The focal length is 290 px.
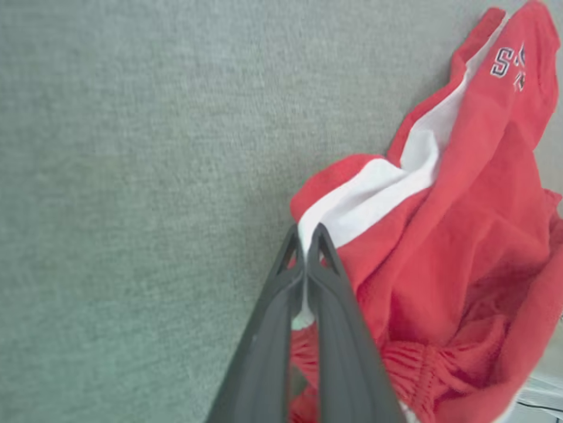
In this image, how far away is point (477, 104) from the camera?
0.156m

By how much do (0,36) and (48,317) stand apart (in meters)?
0.100

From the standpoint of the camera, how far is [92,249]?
10.7 cm

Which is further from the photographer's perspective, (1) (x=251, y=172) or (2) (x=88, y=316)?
(1) (x=251, y=172)

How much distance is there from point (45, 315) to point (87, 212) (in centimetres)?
3.8

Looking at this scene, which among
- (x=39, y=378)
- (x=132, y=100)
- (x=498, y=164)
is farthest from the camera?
(x=498, y=164)

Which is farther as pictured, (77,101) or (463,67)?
(463,67)

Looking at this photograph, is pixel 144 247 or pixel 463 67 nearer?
pixel 144 247

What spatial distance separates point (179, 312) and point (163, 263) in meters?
0.021

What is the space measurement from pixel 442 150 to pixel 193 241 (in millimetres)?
138

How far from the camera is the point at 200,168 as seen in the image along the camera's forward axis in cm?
12.8

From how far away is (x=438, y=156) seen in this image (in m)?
0.150

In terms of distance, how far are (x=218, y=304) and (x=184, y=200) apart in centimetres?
4.7

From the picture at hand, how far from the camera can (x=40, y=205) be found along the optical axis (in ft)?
0.335

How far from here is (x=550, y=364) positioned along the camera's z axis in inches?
19.06

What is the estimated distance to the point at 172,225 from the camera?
120 mm

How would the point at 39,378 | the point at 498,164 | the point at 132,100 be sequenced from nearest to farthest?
the point at 39,378
the point at 132,100
the point at 498,164

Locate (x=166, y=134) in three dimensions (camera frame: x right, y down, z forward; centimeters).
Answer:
(-4.7, -3.2, 12.3)

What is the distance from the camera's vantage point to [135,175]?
0.116m

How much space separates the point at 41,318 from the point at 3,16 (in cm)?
10.7

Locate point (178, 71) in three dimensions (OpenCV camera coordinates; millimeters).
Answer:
(-41, -56, 119)

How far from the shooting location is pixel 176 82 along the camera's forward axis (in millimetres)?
123

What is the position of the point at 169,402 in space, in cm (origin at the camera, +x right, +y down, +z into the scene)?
(-4.5, 7.8, 11.4)
